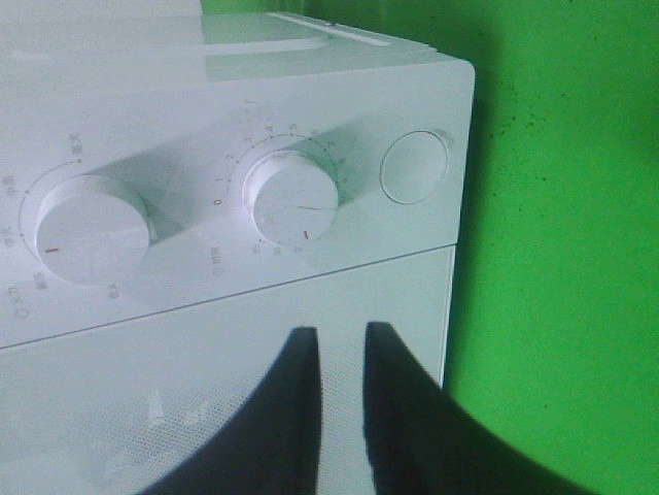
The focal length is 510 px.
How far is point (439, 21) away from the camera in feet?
0.905

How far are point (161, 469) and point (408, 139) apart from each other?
7.38 inches

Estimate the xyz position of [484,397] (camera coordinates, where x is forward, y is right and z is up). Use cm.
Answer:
(27.9, 8.3, -9.1)

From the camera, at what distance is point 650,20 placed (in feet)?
0.551

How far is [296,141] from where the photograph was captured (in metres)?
0.210

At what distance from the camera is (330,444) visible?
0.300m

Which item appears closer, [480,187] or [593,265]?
[593,265]

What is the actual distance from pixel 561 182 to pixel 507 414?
123 millimetres

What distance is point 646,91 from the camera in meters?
0.173

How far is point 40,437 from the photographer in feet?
0.745

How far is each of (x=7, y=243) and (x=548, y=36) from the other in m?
0.222

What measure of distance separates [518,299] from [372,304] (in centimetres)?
7.0

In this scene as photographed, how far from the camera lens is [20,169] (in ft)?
0.588

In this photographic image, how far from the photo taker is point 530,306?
0.773 ft

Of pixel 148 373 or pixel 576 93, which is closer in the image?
pixel 576 93

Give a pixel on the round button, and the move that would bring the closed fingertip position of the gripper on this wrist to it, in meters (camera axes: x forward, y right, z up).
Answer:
(414, 166), offset (0.115, 0.038, 0.060)

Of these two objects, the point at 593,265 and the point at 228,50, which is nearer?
the point at 593,265

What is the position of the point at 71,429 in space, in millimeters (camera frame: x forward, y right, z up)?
(232, -115, -89)
